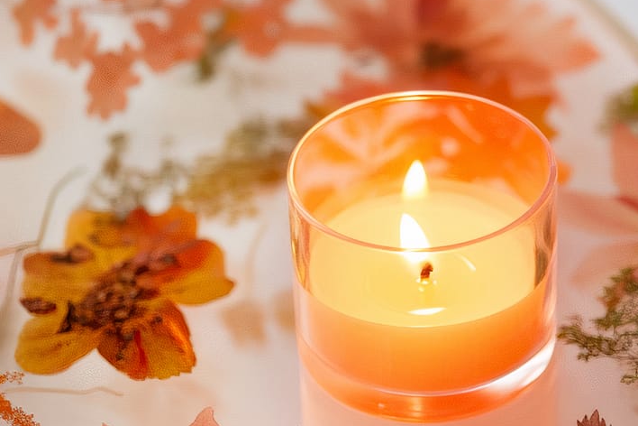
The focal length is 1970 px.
When the spot at (199, 26) and the glass candle holder are compared by camera distance, the farther is the spot at (199, 26).
The depth of the yellow-orange pressed marigold is 20.7 inches.
Of the two, the spot at (174, 118) and the spot at (470, 302), the farther is the spot at (174, 118).
Seen from the camera, the spot at (123, 236) lies at a depth of 21.5 inches.
